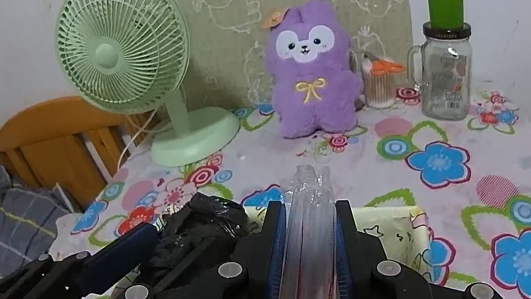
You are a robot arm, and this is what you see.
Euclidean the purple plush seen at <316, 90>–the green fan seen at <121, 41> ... 27.7 cm
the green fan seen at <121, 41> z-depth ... 31.7 cm
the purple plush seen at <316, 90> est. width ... 11.8 cm
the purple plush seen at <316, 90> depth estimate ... 43.4 cm
